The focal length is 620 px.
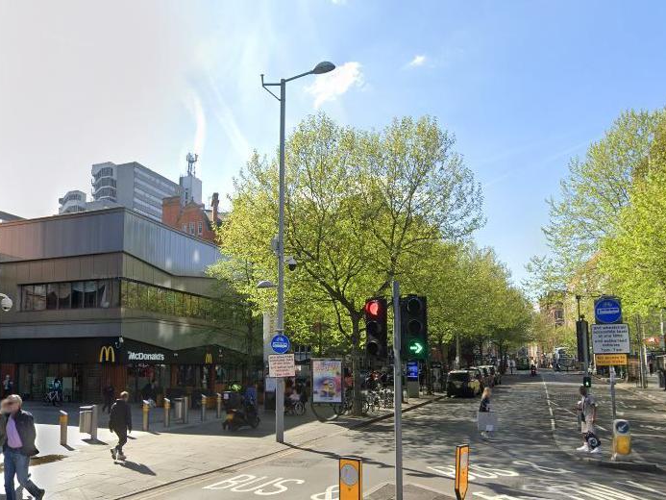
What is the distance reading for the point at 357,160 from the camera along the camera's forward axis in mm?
25956

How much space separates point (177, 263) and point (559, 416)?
85.7ft

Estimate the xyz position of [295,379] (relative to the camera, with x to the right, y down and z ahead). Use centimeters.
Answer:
(-212, 726, 3466)

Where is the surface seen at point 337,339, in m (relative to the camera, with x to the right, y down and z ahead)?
(0.27, 5.48, 37.70)

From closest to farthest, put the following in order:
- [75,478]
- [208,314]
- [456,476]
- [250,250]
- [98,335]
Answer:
[456,476] < [75,478] < [250,250] < [98,335] < [208,314]

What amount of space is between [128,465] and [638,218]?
19276 mm

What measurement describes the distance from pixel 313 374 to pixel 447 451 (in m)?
10.6

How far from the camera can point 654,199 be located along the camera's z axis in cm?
2083

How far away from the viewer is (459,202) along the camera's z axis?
1062 inches

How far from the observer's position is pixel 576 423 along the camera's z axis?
23.3m

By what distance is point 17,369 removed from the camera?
123ft

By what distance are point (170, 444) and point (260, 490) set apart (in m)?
7.33

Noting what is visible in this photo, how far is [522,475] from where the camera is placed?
12.9m

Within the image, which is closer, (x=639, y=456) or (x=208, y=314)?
(x=639, y=456)

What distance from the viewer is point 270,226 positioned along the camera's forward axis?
2510cm

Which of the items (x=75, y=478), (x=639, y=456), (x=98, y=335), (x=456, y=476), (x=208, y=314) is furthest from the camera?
(x=208, y=314)

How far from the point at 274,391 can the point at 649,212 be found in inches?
664

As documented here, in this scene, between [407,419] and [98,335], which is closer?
[407,419]

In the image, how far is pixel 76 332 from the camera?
35469 millimetres

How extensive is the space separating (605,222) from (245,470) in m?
23.9

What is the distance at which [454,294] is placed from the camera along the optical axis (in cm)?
3487

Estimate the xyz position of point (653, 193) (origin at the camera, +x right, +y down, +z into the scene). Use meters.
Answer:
(10.84, -1.90, 21.36)

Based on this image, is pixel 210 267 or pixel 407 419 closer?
pixel 407 419
